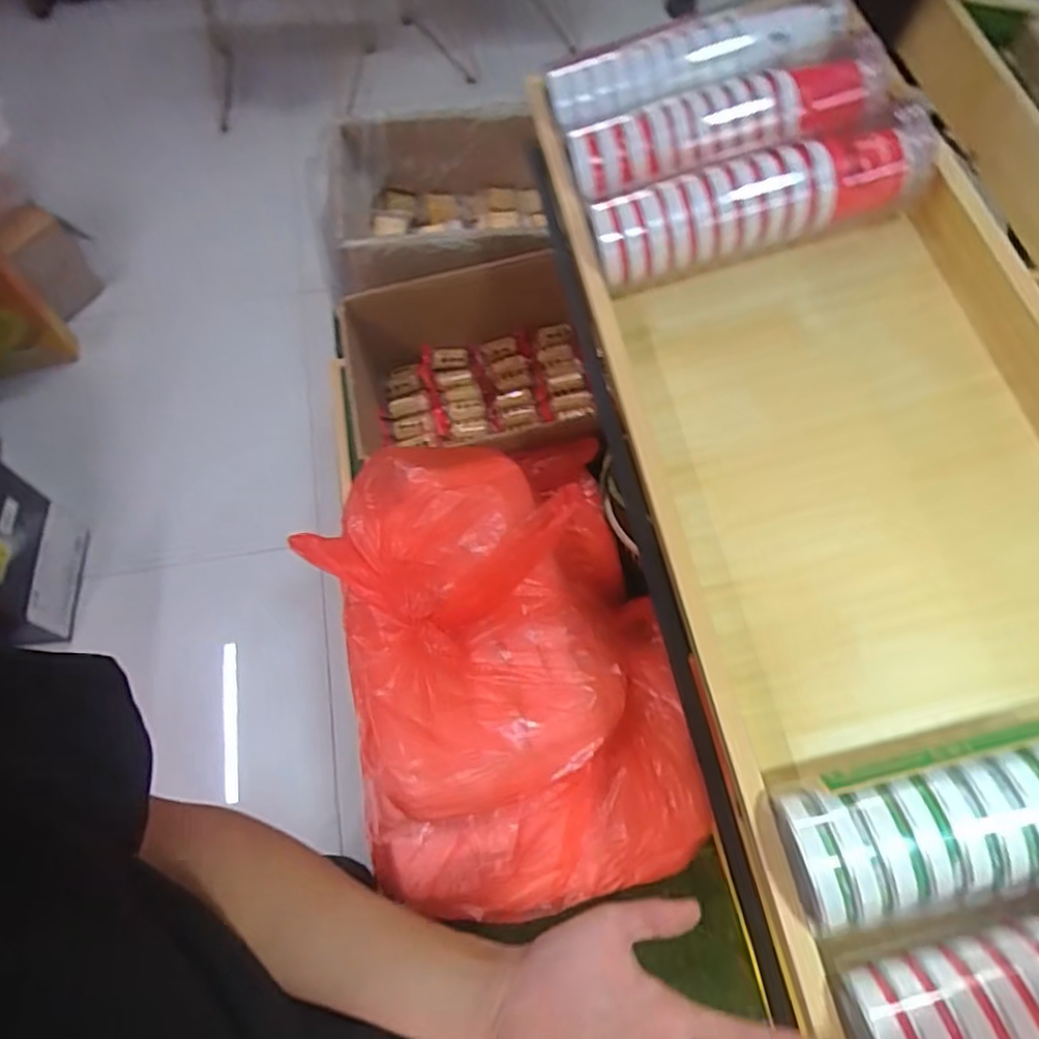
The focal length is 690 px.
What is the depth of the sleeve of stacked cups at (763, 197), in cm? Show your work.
Endpoints: (595, 250), (936, 144)
Physical size ≈ 32.0 cm
Size in pixels = √((936 − 595)² + (250 − 144)²) = 357 px
Distance = focal length × physical size / size in pixels = 690 × 32.0 / 357 = 61.8 cm
